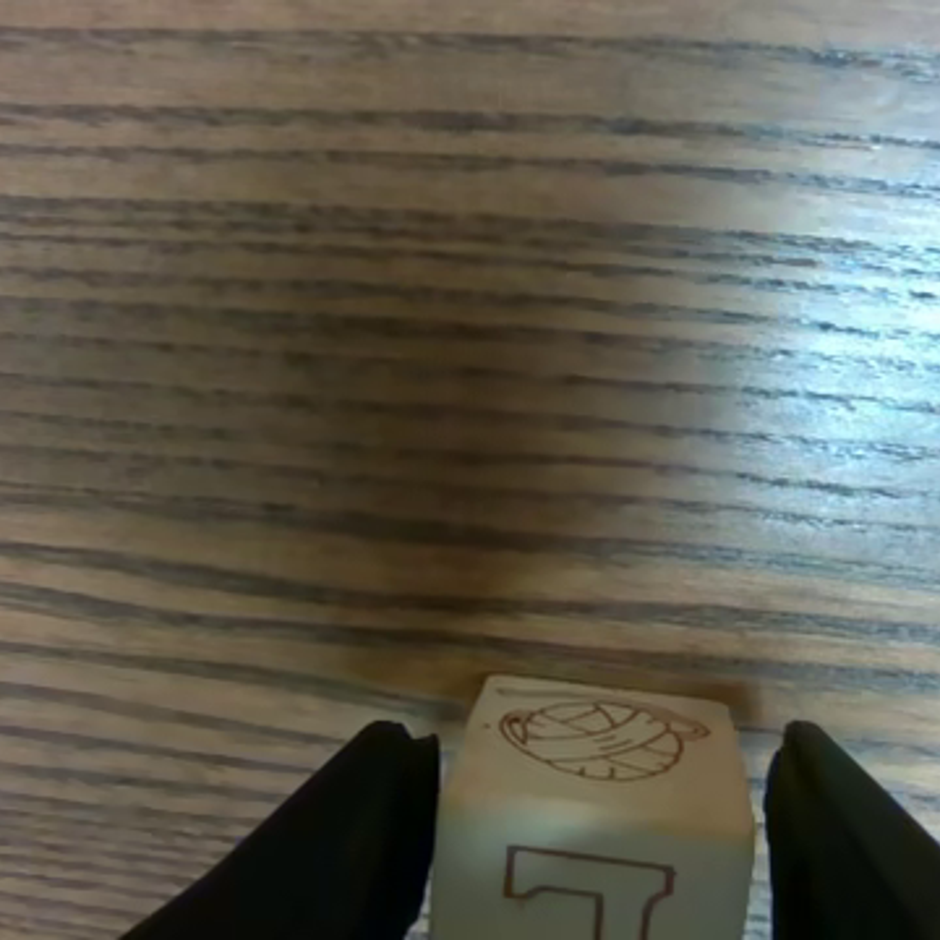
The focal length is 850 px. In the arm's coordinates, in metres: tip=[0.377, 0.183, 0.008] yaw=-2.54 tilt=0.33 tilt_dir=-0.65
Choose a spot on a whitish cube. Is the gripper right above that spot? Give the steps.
Whitish cube: pixel (596, 745)
Going straight down, the gripper lands at: (563, 771)
Gap right in the picture ≈ 0.003 m
Gap up in the picture ≈ 0.005 m
Picture right, in the arm's axes = (cos(yaw), sin(yaw)) = (cos(-2.54), sin(-2.54)) = (-0.824, -0.566)
Picture up, in the arm's axes = (-sin(yaw), cos(yaw)) = (0.566, -0.824)
Move = gap right · picture right + gap up · picture up = 0.003 · (-0.824, -0.566) + 0.005 · (0.566, -0.824) = (0.000, -0.006) m
Goal = tip + move = (0.377, 0.183) + (0.000, -0.006) = (0.377, 0.177) m
Distance to move = √(0.000² + (-0.006)²) = 0.006 m
Lined up (within 0.02 m)? 0.006 < 0.02, so yes
